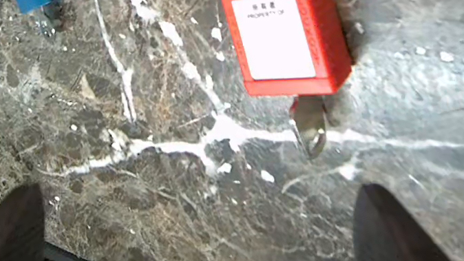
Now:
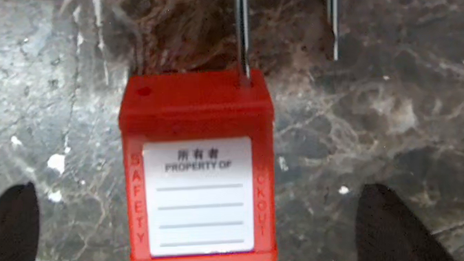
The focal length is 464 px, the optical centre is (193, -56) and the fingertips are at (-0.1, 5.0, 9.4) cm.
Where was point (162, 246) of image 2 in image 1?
[258, 72]
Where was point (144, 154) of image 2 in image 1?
[233, 8]
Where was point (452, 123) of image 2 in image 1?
out of view
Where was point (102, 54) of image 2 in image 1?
out of view
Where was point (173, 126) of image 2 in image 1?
out of view
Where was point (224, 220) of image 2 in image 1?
[293, 54]
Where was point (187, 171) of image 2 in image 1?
[260, 19]
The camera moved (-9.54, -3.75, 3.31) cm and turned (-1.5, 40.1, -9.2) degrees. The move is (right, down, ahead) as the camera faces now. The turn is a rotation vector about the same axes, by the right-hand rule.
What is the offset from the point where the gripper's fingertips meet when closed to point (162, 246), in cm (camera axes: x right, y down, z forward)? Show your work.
In image 1: (258, 72)
Lens distortion: small
Without the rotation = (258, 72) rotated by (1.5, -40.1, 9.2) degrees = (-123, 61)
Disparity in x = -123 - 162 = -285 px
Pixels from centre = -123 - 193 = -316 px
Depth = (focal length · move right - pixels from centre · move ahead) / disparity = (464 · (-9.54) - (-316) · 3.31) / (-285) = (-4426.56 - (-1045.96)) / (-285) = -3380.6 / (-285) = 11.9 cm
Right of the camera ≈ -0.8 cm
Down from the camera ≈ 7.2 cm
Offset = (right, down, depth) - fingertips = (-0.8, 7.2, 11.9) - (-0.1, 5.0, 9.4) = (-0.7, 2.2, 2.5) cm
Would closing now pinch that exact spot? no
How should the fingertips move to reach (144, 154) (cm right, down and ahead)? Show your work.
In image 1: (233, 8)
Lens distortion: small
Without the rotation = (233, 8) rotated by (1.5, -40.1, 9.2) degrees = (-146, -16)
Disparity in x = -146 - 144 = -290 px
Pixels from centre = -146 - 193 = -339 px
Depth = (focal length · move right - pixels from centre · move ahead) / disparity = (464 · (-9.54) - (-339) · 3.31) / (-290) = (-4426.56 - (-1122.09)) / (-290) = -3304.47 / (-290) = 11.4 cm
Right of the camera ≈ -1.2 cm
Down from the camera ≈ 4.8 cm
Offset = (right, down, depth) - fingertips = (-1.2, 4.8, 11.4) - (-0.1, 5.0, 9.4) = (-1.1, -0.2, 2.0) cm
Would closing now pinch that exact spot? no
